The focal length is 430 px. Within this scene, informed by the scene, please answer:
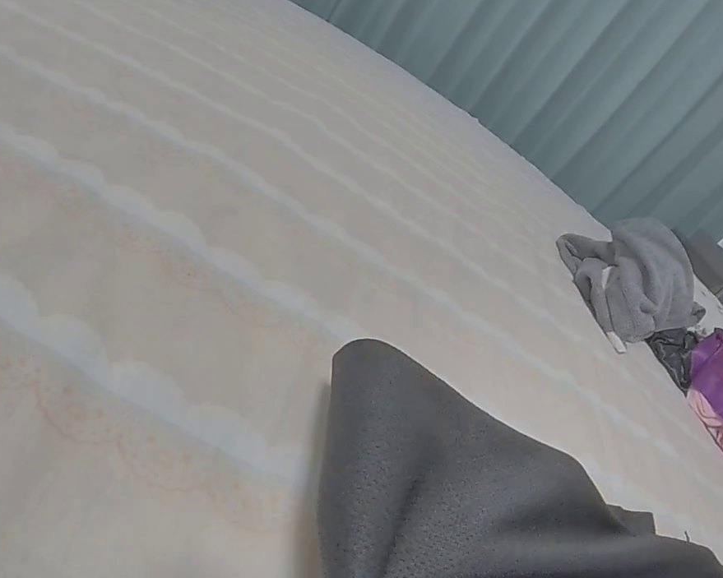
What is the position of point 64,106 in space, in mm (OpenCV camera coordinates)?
(-163, -109, 207)

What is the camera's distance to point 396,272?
0.257m

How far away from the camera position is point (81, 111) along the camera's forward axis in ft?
0.691

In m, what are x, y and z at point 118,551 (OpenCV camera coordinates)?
(-0.060, 0.061, 0.082)

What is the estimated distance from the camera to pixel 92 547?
0.079 metres

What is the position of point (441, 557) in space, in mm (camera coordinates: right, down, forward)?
(26, 82, 115)

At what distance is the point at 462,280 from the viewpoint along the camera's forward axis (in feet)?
0.987

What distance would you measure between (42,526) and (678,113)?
185.1 cm

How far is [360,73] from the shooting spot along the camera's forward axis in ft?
2.312

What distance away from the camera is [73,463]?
92 millimetres

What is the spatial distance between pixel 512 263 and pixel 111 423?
364 millimetres

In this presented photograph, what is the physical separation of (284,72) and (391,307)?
1.178 feet

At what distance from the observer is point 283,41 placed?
23.66 inches

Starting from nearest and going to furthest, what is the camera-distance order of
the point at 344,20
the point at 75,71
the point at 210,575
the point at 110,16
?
the point at 210,575 → the point at 75,71 → the point at 110,16 → the point at 344,20

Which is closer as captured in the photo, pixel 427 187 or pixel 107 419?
pixel 107 419

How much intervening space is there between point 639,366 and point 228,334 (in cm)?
46.7

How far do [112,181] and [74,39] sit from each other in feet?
0.678

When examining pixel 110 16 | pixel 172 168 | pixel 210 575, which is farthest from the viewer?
pixel 110 16

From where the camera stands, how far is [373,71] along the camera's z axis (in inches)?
31.79

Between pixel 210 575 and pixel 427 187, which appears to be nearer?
pixel 210 575

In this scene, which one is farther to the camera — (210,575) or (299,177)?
(299,177)

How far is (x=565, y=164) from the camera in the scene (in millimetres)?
1495

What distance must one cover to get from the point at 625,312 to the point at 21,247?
49.1 centimetres
